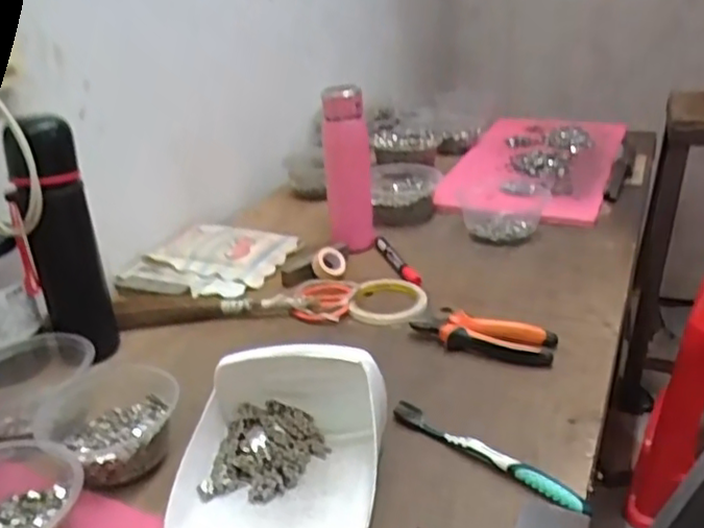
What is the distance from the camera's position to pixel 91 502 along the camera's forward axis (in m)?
0.526

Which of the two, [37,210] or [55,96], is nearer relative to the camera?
[37,210]

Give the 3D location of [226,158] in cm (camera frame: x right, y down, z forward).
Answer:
(-19.9, -16.9, 107.4)

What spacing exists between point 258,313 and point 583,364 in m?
0.363

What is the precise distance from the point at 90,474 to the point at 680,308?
1799 mm

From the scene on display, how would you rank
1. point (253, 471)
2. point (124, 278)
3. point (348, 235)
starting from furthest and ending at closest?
1. point (348, 235)
2. point (124, 278)
3. point (253, 471)

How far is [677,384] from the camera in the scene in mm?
1281

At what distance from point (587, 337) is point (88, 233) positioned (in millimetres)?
534

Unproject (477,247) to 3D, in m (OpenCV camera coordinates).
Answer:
(0.175, -0.023, 0.945)

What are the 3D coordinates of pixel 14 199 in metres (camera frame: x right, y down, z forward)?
(-0.321, -0.061, 0.640)

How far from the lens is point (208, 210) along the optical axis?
1.131 meters

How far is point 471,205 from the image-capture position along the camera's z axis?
1009mm

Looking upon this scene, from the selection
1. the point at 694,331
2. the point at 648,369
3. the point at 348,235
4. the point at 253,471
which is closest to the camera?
the point at 253,471

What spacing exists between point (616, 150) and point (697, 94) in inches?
25.52

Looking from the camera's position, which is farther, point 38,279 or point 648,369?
point 648,369

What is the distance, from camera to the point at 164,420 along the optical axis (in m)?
0.570

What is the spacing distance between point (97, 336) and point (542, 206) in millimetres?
650

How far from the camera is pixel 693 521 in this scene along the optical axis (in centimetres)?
77.2

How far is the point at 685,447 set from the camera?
4.261 ft

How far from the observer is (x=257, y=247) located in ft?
3.068

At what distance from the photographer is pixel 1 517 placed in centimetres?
49.1

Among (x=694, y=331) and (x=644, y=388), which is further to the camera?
(x=644, y=388)

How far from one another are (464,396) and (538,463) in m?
0.098
